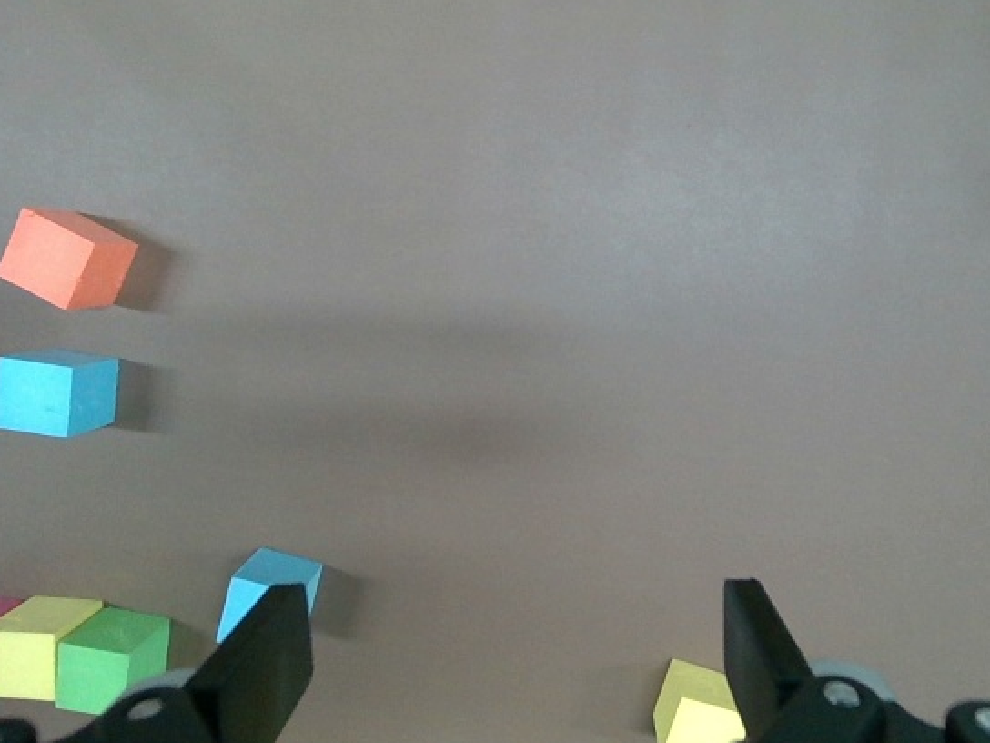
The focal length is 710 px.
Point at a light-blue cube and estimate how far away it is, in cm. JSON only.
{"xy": [57, 392], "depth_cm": 56.0}
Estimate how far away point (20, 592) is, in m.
0.644
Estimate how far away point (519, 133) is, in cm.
59.1
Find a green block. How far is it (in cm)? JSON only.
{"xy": [117, 647], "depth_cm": 59.2}
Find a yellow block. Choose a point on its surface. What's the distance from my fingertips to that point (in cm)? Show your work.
Where the fingertips would meet: at (518, 592), depth ≈ 16.4 cm
Yellow block: at (20, 643), depth ≈ 58.1 cm
Ahead = object depth − fingertip depth = 58.1 − 16.4 = 41.7 cm
Right of the fingertips ≈ -44.2 cm
Down from the fingertips ≈ 19.6 cm
Straight-line distance = √(ahead² + right² + down²) = √(41.7² + (-44.2)² + 19.6²) = 63.8 cm
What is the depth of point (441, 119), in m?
0.591
